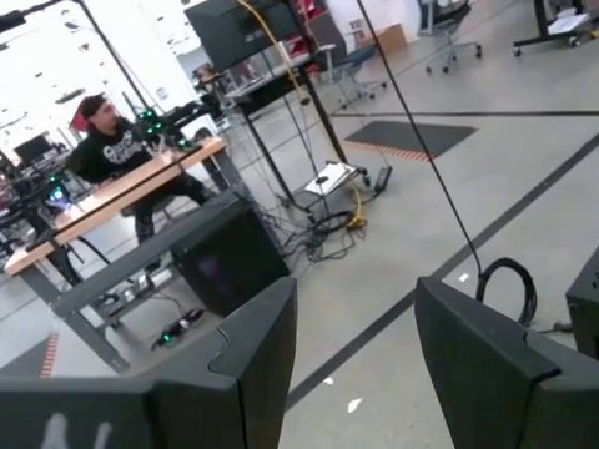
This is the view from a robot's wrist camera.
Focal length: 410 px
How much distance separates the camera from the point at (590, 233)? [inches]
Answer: roughly 61 inches
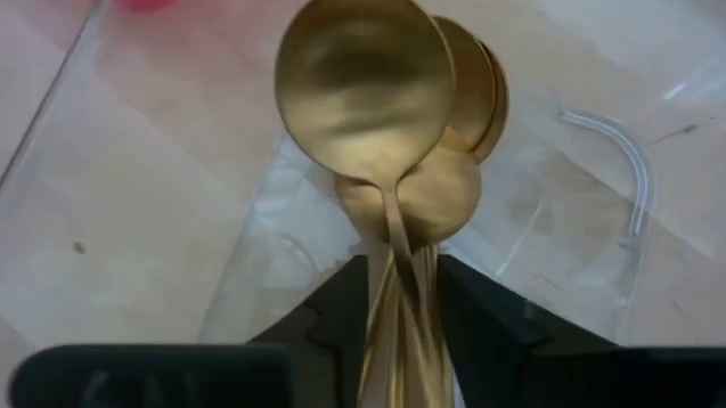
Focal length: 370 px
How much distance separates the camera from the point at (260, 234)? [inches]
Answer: roughly 6 inches
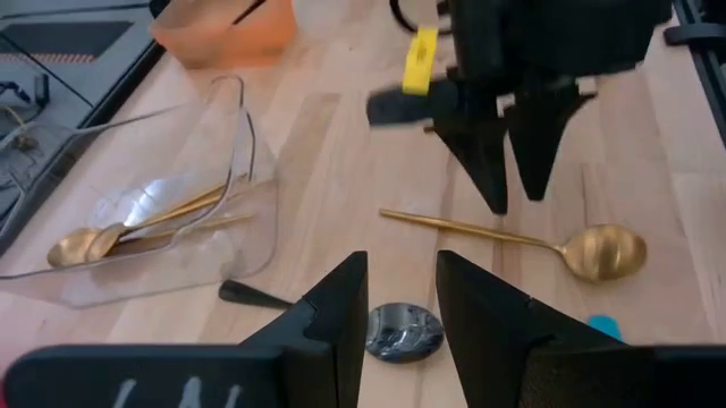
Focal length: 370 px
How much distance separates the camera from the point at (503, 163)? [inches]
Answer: roughly 9 inches
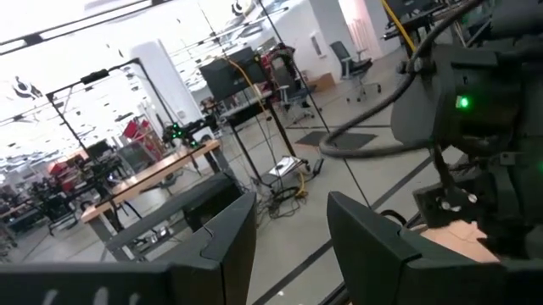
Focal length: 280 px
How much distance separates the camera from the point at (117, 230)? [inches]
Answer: roughly 99 inches
